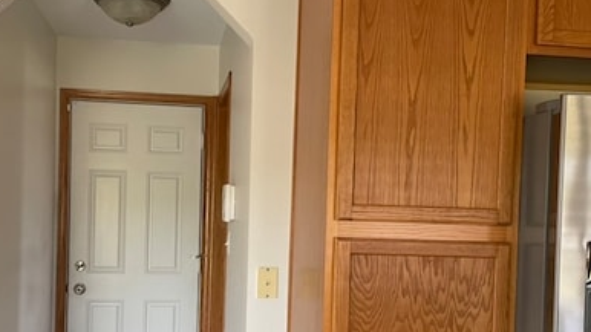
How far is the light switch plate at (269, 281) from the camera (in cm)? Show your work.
Endpoints: (268, 266), (267, 299)
Real size ≈ 11.5 cm
Size in pixels = sqrt((268 - 267)^2 + (299 - 266)^2) = 33 px
Focal length ≈ 670 px
Distance from the camera = focal length * real size / size in pixels = 670 * 11.5 / 33 = 233.5 cm
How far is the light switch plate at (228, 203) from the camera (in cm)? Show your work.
Endpoints: (228, 183), (228, 223)
Real size ≈ 17.2 cm
Size in pixels = 223 - 183 = 40 px
Distance from the camera = focal length * real size / size in pixels = 670 * 17.2 / 40 = 288.1 cm
